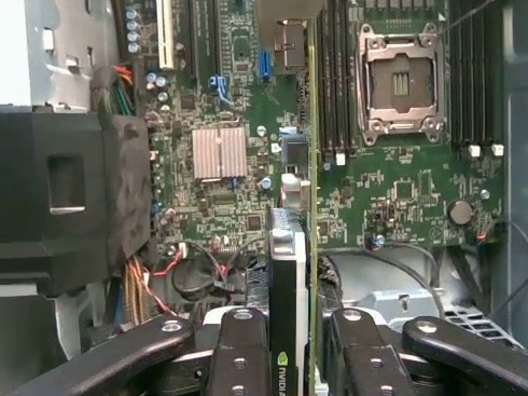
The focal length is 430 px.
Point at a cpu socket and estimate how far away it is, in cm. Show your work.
Location: (401, 67)
Edges: (400, 35), (400, 133)
Apparent span = 133 - 35 = 98 px
Real span: about 8.3 cm
Distance = focal length * real span / apparent span = 430 * 8.3 / 98 = 36.4 cm
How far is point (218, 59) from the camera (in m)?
0.35
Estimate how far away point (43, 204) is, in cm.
21.9
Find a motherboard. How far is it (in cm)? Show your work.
Location: (407, 87)
Edges: (147, 76), (501, 65)
Apparent span = sqrt((501 - 147)^2 + (76 - 65)^2) = 354 px
Real span: about 30.3 cm
Distance = focal length * real span / apparent span = 430 * 30.3 / 354 = 36.8 cm
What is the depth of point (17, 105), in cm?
21.4
